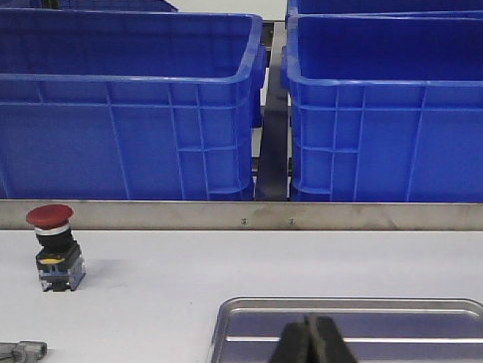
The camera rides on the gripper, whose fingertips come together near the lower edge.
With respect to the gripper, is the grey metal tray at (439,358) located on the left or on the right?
right
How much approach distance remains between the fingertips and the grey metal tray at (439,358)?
228 millimetres
